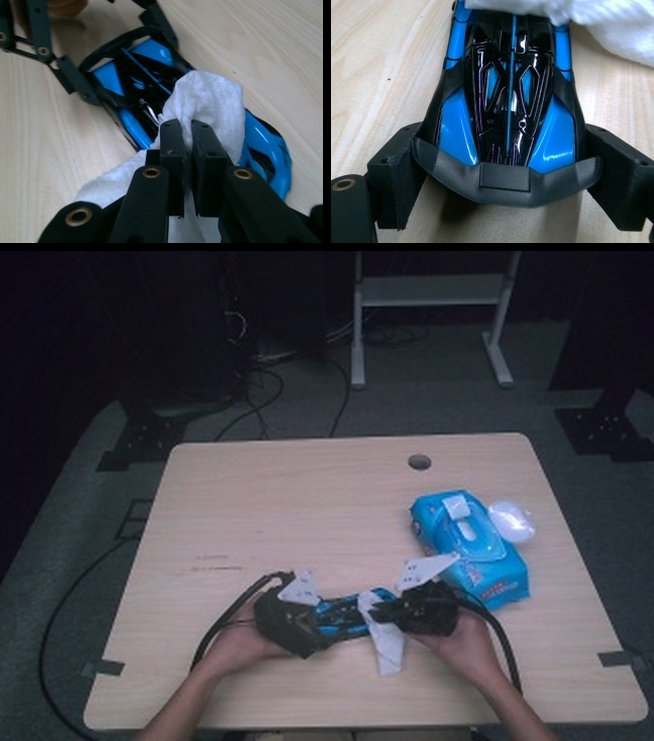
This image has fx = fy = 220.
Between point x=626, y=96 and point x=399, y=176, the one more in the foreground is point x=399, y=176.
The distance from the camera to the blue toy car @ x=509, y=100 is 3.2 in.
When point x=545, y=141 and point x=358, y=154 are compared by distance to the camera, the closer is point x=545, y=141.
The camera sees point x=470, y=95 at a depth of 3.3 in.
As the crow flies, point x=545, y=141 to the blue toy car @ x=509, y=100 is 0.8 in.
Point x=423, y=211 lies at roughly 3.9 in from the camera.
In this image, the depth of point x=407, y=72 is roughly 5.1 in.
